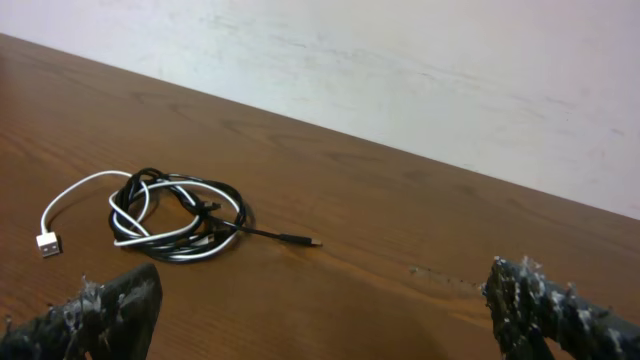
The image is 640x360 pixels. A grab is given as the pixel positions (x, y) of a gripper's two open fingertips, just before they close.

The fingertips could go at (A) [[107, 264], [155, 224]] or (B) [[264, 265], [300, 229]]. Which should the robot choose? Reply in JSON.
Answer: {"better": "A", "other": "slips"}

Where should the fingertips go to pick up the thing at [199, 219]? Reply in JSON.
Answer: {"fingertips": [[180, 225], [236, 255]]}

